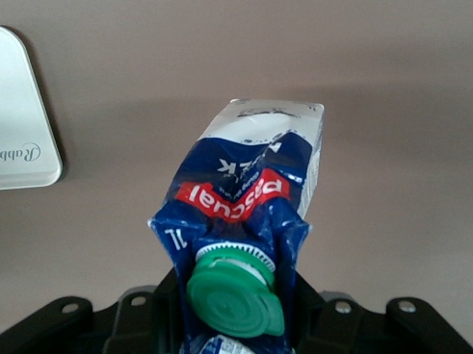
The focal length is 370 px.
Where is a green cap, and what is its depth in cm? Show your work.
Position in the image: (229, 287)
Edge pixels: (230, 247), (237, 337)
Apparent span = √((237 - 230)² + (337 - 247)²) = 90 px
Actual span ≈ 2.8 cm
Distance = focal length × actual span / apparent span = 370 × 2.8 / 90 = 11.5 cm
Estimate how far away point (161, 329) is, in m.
0.104
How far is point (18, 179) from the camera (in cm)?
52.4
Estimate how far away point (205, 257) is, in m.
0.118
